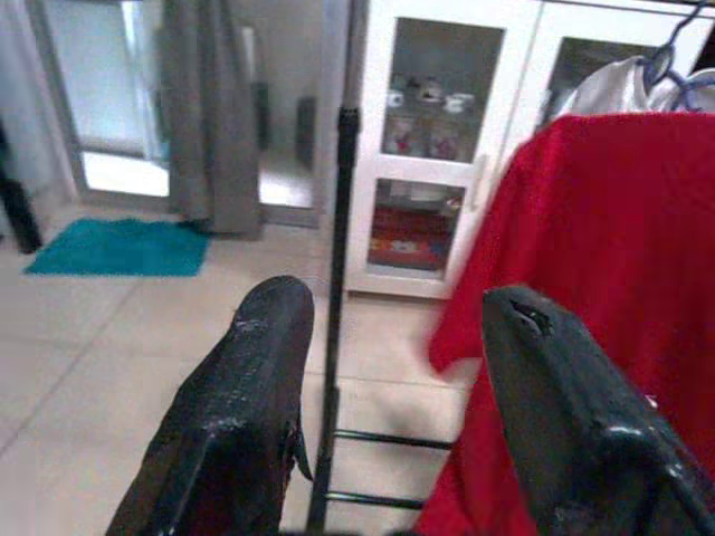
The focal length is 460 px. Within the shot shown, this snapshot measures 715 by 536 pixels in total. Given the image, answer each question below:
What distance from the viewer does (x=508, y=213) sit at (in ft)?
1.291

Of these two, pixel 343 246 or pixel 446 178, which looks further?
pixel 446 178

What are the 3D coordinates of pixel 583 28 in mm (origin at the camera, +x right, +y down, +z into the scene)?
(463, -495, 918)

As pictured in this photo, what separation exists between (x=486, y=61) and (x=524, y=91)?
10.5cm

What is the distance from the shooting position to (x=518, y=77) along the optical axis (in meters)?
0.972

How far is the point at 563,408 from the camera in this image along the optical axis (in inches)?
2.52

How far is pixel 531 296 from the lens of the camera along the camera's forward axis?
0.086 metres

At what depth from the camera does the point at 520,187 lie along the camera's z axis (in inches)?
14.93

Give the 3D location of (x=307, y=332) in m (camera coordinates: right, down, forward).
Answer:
(-0.010, 0.013, 0.093)

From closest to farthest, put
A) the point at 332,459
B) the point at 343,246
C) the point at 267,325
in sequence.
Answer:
the point at 267,325
the point at 343,246
the point at 332,459

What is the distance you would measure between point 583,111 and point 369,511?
75.2 centimetres

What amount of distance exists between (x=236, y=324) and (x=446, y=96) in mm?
1071

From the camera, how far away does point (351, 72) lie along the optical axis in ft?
1.695

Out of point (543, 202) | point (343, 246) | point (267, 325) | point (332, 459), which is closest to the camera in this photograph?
point (267, 325)

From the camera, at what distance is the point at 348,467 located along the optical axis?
0.901 metres

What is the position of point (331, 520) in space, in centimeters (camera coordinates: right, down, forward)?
(-4.9, 45.7, 81.7)

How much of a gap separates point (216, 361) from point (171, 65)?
4.437ft

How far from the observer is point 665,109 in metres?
0.577

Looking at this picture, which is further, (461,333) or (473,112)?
(473,112)

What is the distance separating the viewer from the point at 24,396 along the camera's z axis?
3.222 feet

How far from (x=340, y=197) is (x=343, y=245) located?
0.246ft
